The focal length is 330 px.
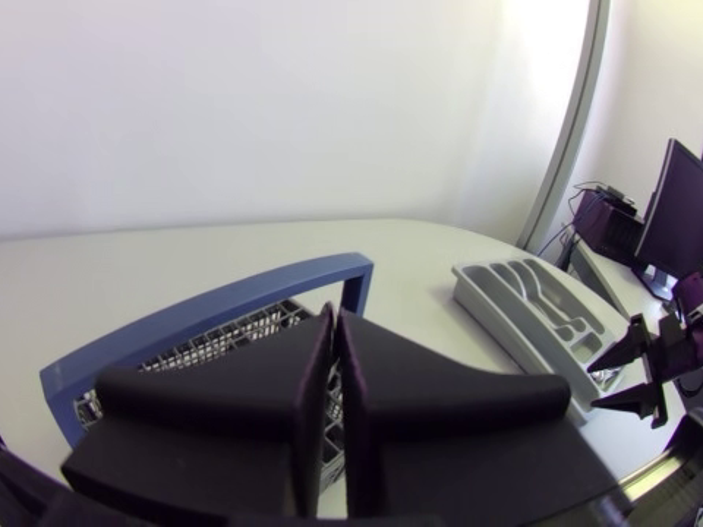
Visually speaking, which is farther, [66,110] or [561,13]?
[561,13]

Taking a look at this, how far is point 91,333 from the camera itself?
32.1 centimetres

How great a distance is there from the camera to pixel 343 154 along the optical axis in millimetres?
697

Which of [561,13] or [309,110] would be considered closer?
[309,110]

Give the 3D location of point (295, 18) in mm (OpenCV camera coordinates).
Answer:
(-97, -439, 472)

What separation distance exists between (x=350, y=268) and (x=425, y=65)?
2.193 feet

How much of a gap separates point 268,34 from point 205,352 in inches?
20.84

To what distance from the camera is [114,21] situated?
317 mm

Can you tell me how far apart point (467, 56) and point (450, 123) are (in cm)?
19.3

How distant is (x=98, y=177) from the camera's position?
455mm

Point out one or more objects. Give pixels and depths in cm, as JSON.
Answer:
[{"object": "handle", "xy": [217, 316], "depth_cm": 13.6}]

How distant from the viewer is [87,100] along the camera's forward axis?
14.53 inches

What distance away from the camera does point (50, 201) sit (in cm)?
41.5

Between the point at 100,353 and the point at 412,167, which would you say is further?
the point at 412,167

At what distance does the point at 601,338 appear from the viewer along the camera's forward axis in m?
0.494

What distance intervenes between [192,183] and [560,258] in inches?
57.51

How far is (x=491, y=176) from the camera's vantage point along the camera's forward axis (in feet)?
3.295

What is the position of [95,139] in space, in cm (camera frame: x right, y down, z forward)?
(-43.8, -20.5, 41.6)
